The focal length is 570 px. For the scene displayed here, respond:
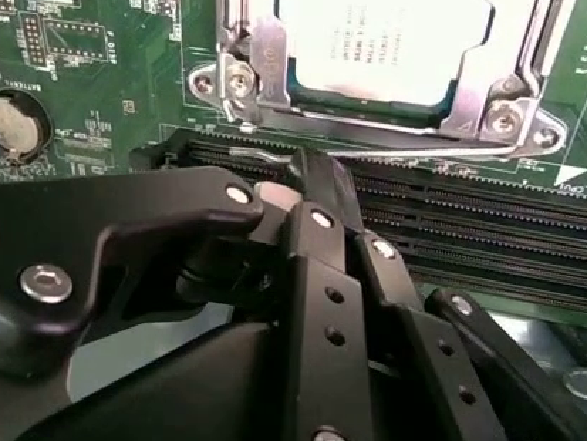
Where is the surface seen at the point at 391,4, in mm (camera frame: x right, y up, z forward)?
(23, 51, 132)

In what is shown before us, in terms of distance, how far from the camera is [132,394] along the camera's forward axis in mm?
69

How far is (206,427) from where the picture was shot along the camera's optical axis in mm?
69

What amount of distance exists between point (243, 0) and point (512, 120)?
7.4cm

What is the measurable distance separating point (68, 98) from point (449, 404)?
0.149 meters

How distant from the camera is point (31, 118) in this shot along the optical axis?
17.8 cm

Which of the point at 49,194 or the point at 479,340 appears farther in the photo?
the point at 479,340

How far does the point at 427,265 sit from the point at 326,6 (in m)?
0.086

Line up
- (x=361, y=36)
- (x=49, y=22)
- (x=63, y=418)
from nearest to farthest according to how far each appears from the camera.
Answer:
(x=63, y=418), (x=361, y=36), (x=49, y=22)

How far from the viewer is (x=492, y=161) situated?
0.157 metres

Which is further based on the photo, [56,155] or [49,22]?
[56,155]

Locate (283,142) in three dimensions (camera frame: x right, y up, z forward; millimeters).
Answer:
(-3, 23, 167)

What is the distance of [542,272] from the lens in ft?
0.563

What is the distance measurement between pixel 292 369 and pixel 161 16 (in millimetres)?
117

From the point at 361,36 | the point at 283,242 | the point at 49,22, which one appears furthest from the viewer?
the point at 49,22

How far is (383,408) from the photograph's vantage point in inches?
3.42

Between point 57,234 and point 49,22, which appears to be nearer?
point 57,234

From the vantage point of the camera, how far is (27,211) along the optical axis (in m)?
0.082

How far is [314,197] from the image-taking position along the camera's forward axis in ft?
0.438

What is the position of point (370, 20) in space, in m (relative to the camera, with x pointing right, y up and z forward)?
(0.018, 0.048, 0.135)

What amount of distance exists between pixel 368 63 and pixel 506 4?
1.33 inches

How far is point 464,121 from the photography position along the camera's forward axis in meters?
0.146
